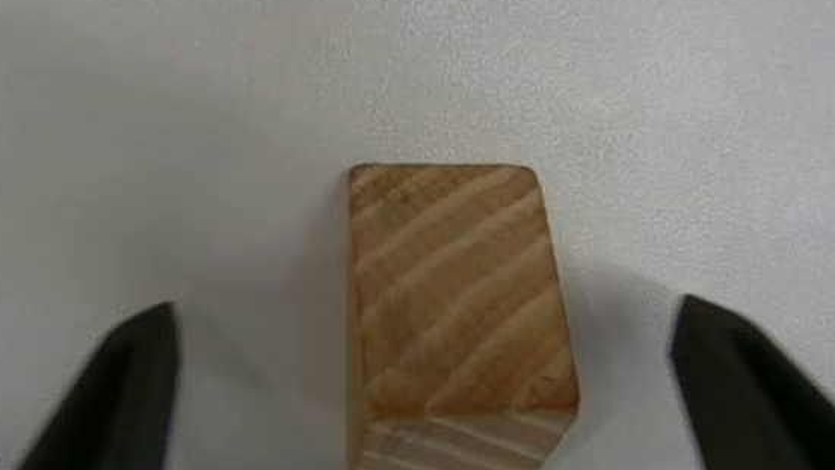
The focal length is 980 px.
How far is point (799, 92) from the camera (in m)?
0.13
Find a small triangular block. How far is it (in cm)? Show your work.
Location: (456, 336)
Opposite edges: (346, 336), (571, 338)
Span in pixels = sqrt((571 - 346)^2 + (338 - 336)^2) = 225 px
Real span: about 2.7 cm
Depth = focal length * real span / span in pixels = 980 * 2.7 / 225 = 11.8 cm
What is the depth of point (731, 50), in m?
0.13
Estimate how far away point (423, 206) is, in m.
0.12
